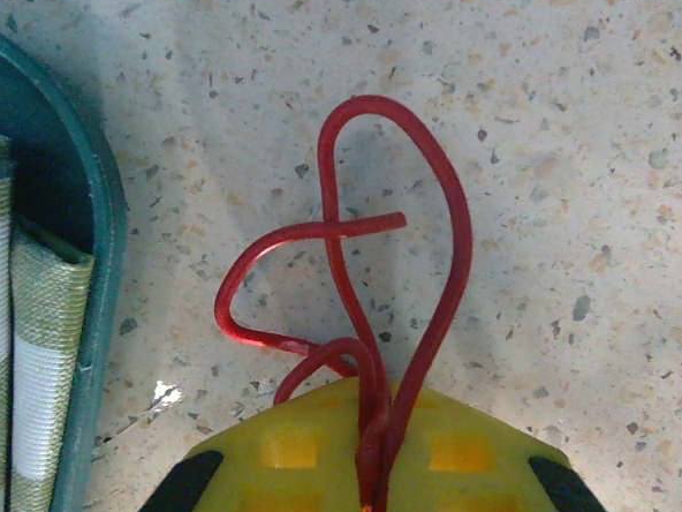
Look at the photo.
[request] Which one, up or down in the camera frame, makes the tool point straight at the green checked cloth at <51, 273>?
[reply] Should be up.
[request] What is the distance that the fingertips are from the teal tray at <69, 190>? Round it.
[reply] 3 inches from the fingertips.
[request] Quick one: depth of the green checked cloth at <51, 273>? Round it.
[reply] About 3 inches from the camera.
[request] Find the left/right offset of the green checked cloth at <51, 273> relative to the tips of the gripper. Round it.
[reply] It's 2 inches to the left.
